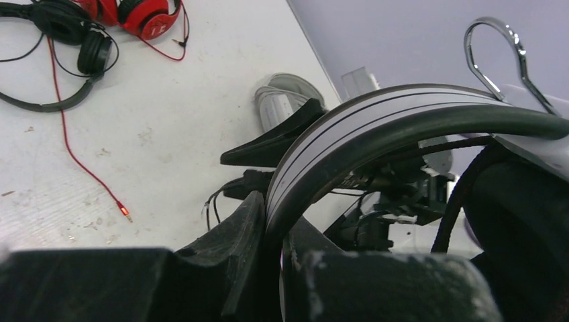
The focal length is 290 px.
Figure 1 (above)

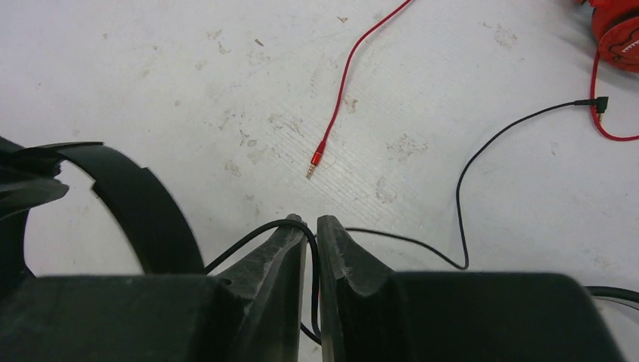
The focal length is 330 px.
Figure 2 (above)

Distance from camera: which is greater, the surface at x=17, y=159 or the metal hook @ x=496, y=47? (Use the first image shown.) The metal hook @ x=496, y=47, by depth.
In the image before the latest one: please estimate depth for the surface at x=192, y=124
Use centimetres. It's 55.1 cm away.
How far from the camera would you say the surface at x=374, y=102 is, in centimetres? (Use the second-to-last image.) The surface at x=374, y=102 sits about 9.7 cm away.
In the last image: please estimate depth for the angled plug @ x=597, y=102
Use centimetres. Its depth is about 28.6 cm.
